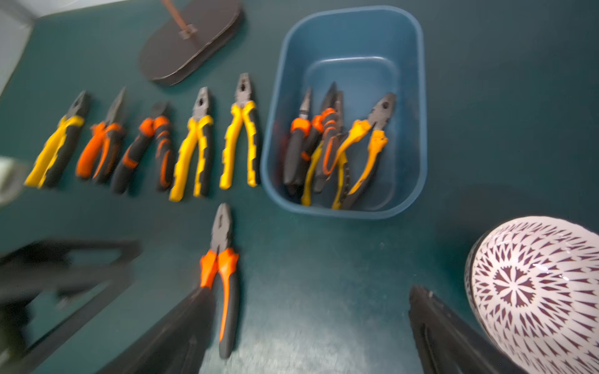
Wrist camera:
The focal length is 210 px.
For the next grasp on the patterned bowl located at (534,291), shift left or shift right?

right

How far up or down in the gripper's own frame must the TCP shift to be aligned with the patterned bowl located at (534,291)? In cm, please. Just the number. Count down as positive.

7.6

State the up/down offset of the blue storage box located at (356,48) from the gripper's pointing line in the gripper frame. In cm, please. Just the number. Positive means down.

-11.6

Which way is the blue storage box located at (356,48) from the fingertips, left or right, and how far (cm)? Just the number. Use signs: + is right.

7.5

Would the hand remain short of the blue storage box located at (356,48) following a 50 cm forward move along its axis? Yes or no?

No

